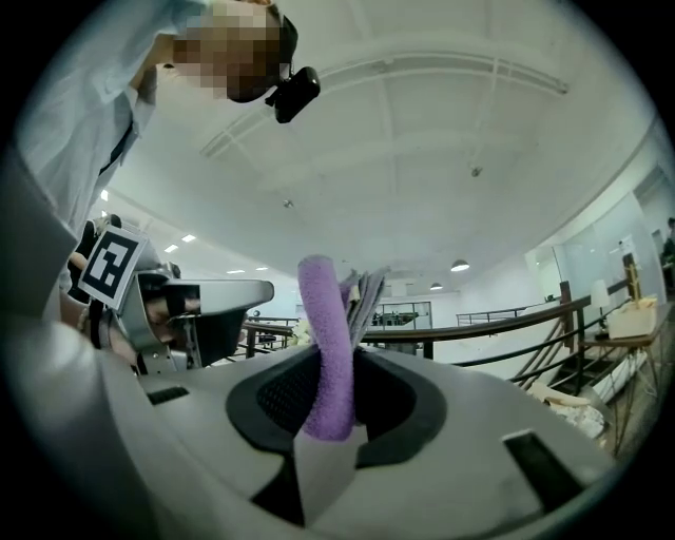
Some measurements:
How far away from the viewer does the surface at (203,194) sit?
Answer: About 2065 millimetres.
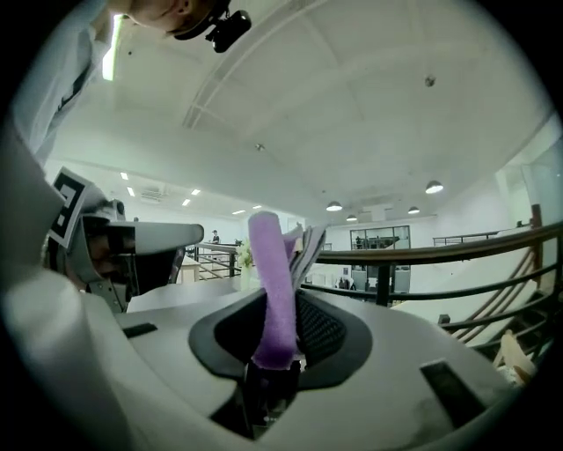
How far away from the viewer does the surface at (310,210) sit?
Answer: About 5827 millimetres.
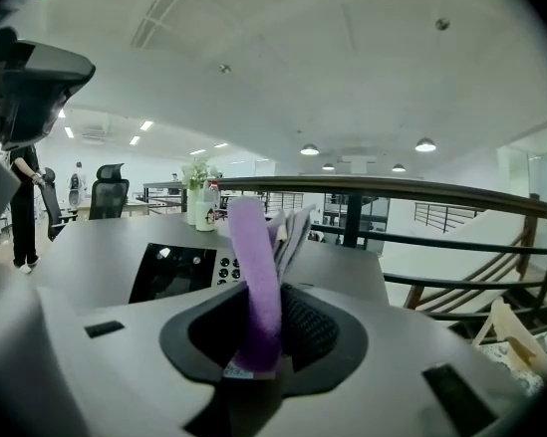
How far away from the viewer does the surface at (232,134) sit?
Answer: About 3469 millimetres.
